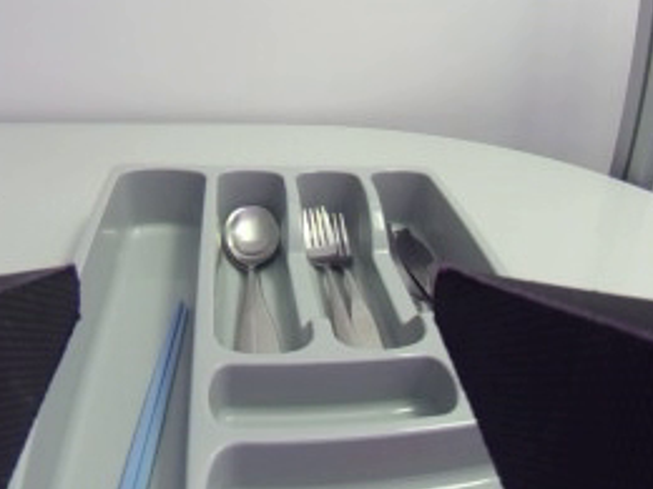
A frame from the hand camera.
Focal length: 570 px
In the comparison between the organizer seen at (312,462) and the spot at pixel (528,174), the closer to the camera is the organizer seen at (312,462).
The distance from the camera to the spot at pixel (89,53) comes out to 707 millimetres.
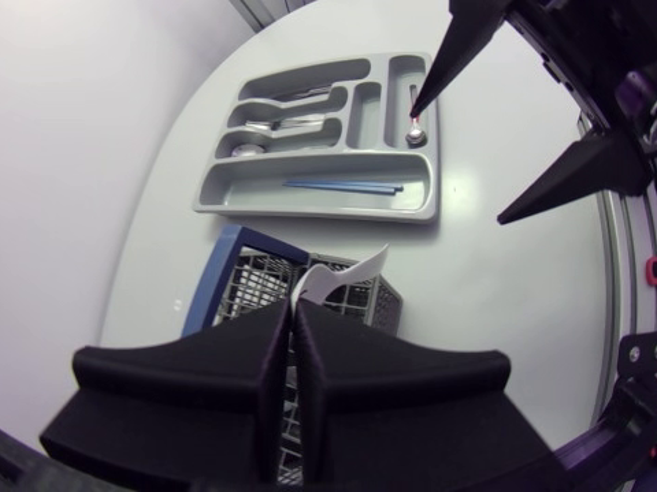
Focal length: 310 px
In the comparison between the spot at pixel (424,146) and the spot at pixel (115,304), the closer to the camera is the spot at pixel (424,146).
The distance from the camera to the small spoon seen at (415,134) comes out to 388 millimetres.
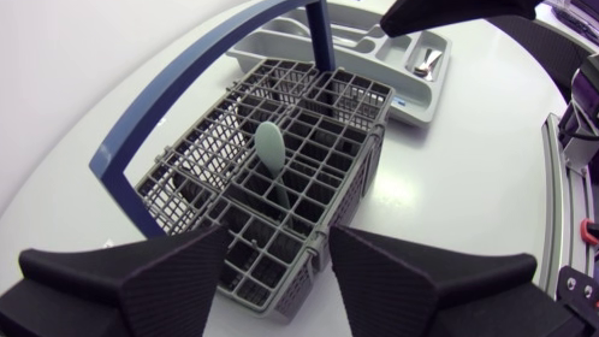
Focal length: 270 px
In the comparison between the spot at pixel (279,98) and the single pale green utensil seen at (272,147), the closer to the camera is the single pale green utensil seen at (272,147).
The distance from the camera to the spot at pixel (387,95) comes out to 226 millimetres.
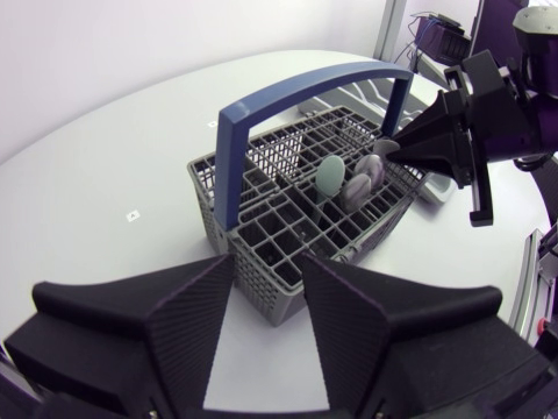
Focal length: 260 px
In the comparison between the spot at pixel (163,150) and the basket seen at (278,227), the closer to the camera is the basket seen at (278,227).
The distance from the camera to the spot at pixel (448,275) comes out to 309 millimetres.
